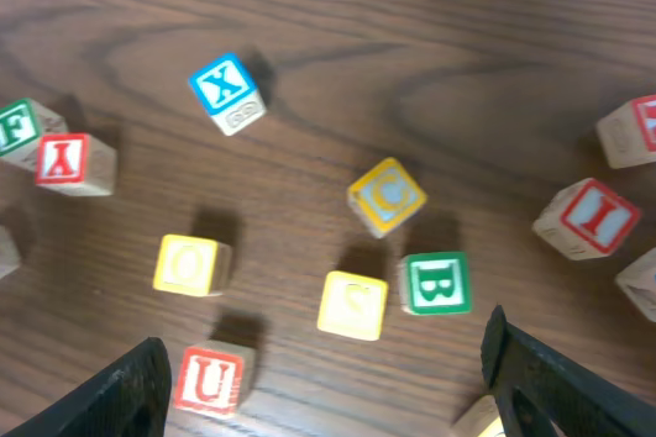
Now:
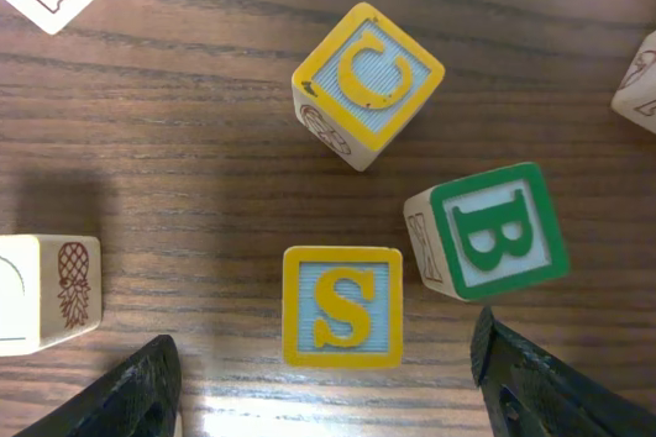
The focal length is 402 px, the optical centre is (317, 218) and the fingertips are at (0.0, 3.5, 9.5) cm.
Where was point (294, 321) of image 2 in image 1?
[325, 310]
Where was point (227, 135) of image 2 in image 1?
[309, 206]
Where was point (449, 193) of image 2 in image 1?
[416, 259]
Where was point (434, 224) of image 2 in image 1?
[405, 273]
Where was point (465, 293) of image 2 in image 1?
[416, 310]
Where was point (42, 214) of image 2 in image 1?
[205, 229]
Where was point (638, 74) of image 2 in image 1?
[545, 213]
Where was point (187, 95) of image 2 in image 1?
[292, 180]
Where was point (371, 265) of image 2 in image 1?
[371, 287]
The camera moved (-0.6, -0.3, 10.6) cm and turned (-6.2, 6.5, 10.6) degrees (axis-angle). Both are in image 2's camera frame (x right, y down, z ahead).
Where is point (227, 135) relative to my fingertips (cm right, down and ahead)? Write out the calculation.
In image 1: (309, 206)
Lens distortion: small
With the camera's turn undone = (309, 206) rotated by (6.2, -6.5, -10.6) degrees = (257, 168)
Shift in y = 168 - 135 = 33 px
Pixels from centre = 168 - 218 = -50 px
Depth = (focal length * move down - pixels from centre * move ahead) / shift = (402 * (-0.3) - (-50) * 10.6) / 33 = (-120.6 - (-530)) / 33 = 409.4 / 33 = 12.4 cm
Right of the camera = (x - centre x) * depth / focal length = (227 - 317) * 12.4 / 402 = -2.8 cm
Down from the camera = (y - centre y) * depth / focal length = (135 - 218) * 12.4 / 402 = -2.6 cm
From the fingertips = (right, down, depth) - fingertips = (-2.8, -2.6, 12.4) - (0.0, 3.5, 9.5) = (-2.8, -6.1, 2.9) cm
If I closed now, would that point be between the fingertips? no
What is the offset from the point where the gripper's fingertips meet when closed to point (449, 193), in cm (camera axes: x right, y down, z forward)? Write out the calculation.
In image 1: (416, 259)
Lens distortion: small
With the camera's turn undone = (416, 259) rotated by (6.2, -6.5, -10.6) degrees = (370, 201)
Shift in x = 370 - 449 = -79 px
Pixels from centre = 370 - 317 = 53 px
Depth = (focal length * move right - pixels from centre * move ahead) / shift = (402 * (-0.6) - 53 * 10.6) / (-79) = (-241.2 - 561.8) / (-79) = -803 / (-79) = 10.2 cm
Right of the camera = (x - centre x) * depth / focal length = (449 - 317) * 10.2 / 402 = 3.3 cm
Down from the camera = (y - centre y) * depth / focal length = (193 - 218) * 10.2 / 402 = -0.6 cm
From the fingertips = (right, down, depth) - fingertips = (3.3, -0.6, 10.2) - (0.0, 3.5, 9.5) = (3.3, -4.1, 0.7) cm
If I closed now, would that point be between the fingertips? no
